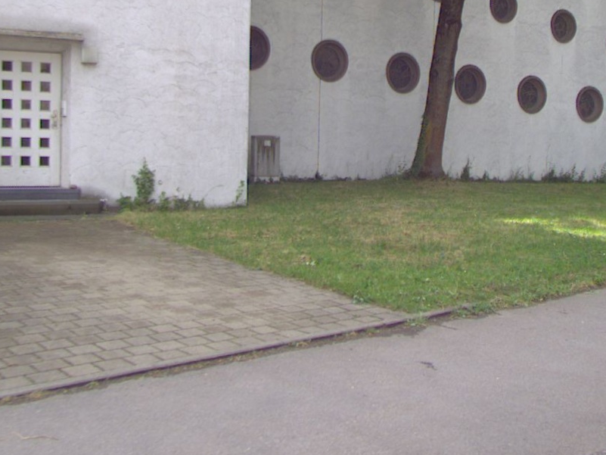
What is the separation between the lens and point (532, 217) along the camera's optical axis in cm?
1156

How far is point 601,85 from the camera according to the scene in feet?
68.6

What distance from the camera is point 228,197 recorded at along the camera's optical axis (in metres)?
12.6

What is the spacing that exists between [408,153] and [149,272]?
41.2 feet

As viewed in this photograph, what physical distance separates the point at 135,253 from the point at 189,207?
13.2 feet

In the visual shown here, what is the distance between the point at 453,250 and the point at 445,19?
29.1ft

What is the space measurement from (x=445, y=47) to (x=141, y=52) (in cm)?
766

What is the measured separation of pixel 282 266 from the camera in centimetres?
776

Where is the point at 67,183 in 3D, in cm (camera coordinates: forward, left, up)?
(1176, 369, 67)

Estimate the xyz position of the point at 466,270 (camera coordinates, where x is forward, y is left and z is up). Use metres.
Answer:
(7.67, -1.66, -0.42)

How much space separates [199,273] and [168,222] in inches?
129

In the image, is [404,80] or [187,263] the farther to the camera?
[404,80]

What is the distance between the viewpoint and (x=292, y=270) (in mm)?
7584

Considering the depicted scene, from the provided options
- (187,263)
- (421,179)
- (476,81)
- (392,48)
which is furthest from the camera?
(476,81)

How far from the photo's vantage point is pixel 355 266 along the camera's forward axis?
25.4ft

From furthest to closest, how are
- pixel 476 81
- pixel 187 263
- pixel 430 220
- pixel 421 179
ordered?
pixel 476 81 > pixel 421 179 > pixel 430 220 > pixel 187 263

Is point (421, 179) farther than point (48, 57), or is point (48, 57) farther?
point (421, 179)

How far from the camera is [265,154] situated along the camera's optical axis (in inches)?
649

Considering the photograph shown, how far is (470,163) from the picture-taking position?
19637 mm

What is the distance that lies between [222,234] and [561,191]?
30.2 ft

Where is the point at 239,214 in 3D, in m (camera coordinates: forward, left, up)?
(11.46, 0.97, 0.19)

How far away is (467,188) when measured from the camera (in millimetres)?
16029

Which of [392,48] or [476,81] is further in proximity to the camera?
[476,81]
